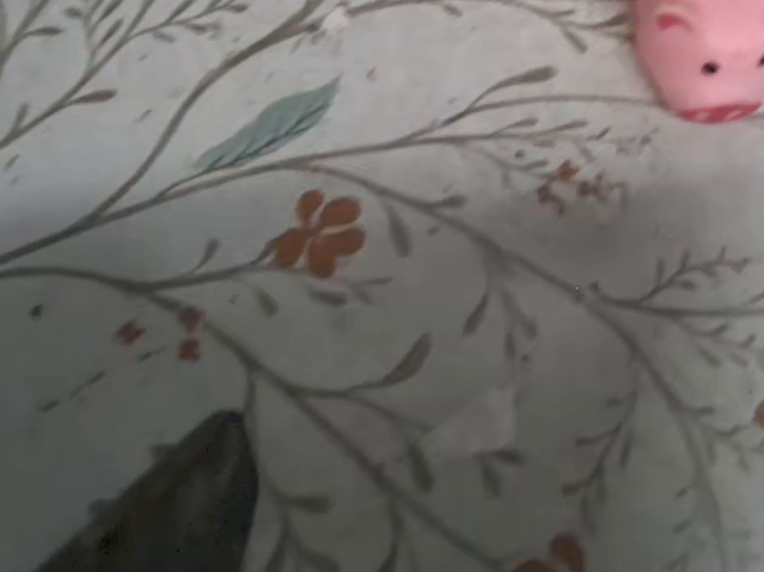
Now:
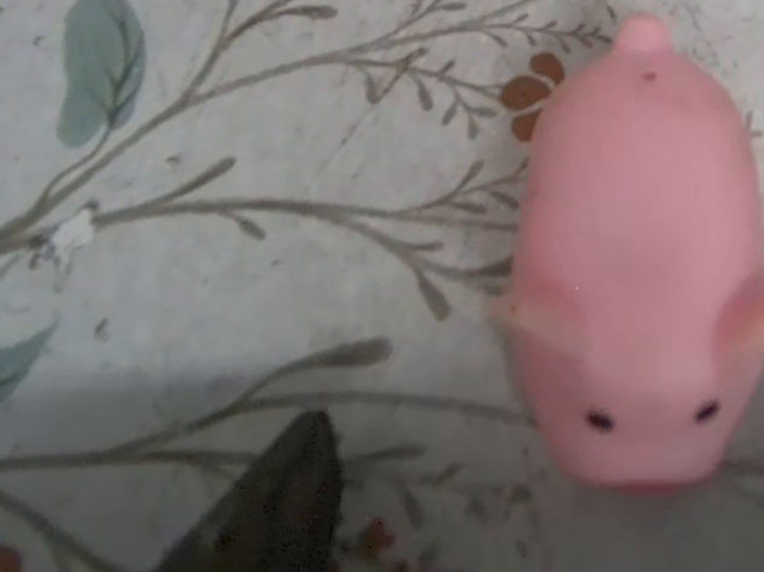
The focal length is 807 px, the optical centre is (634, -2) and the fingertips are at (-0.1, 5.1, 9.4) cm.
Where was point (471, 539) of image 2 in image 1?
[622, 165]
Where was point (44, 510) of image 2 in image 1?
[364, 176]
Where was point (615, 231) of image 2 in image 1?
out of view
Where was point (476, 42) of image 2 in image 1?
out of view
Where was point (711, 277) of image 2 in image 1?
out of view
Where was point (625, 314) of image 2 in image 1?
[721, 9]
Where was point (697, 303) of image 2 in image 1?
[757, 2]
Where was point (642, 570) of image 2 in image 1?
[720, 170]
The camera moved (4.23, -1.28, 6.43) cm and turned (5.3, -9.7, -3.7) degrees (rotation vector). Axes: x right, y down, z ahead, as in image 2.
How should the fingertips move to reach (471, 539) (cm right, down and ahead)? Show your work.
In image 1: (622, 165)
Lens distortion: small
Corrected for the turn = (622, 165) rotated by (-5.3, 9.7, 3.7) degrees = (747, 250)
Parallax in y = 250 - 539 = -289 px
Pixels from centre = 250 - (-2) = 252 px
Depth = (focal length * move down - pixels from centre * move ahead) / parallax = (807 * (-1.28) - 252 * 6.43) / (-289) = (-1032.96 - 1620.36) / (-289) = -2653.32 / (-289) = 9.2 cm
Right of the camera ~ -1.9 cm
Down from the camera ~ 5.8 cm
From the fingertips = (right, down, depth) - fingertips = (-1.9, 5.8, 9.2) - (-0.1, 5.1, 9.4) = (-1.8, 0.7, -0.2) cm
Between the fingers? yes
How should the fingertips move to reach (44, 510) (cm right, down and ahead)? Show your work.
In image 1: (364, 176)
Lens distortion: small
Corrected for the turn = (364, 176) rotated by (-5.3, 9.7, 3.7) degrees = (492, 234)
Parallax in x = 492 - 44 = 448 px
Pixels from centre = 492 - 634 = -142 px
Depth = (focal length * move right - pixels from centre * move ahead) / parallax = (807 * 4.23 - (-142) * 6.43) / 448 = (3413.61 - (-913.06)) / 448 = 4326.67 / 448 = 9.7 cm
Right of the camera ~ -7.1 cm
Down from the camera ~ 5.7 cm
From the fingertips = (right, down, depth) - fingertips = (-7.1, 5.7, 9.7) - (-0.1, 5.1, 9.4) = (-7.0, 0.6, 0.3) cm
Between the fingers? no
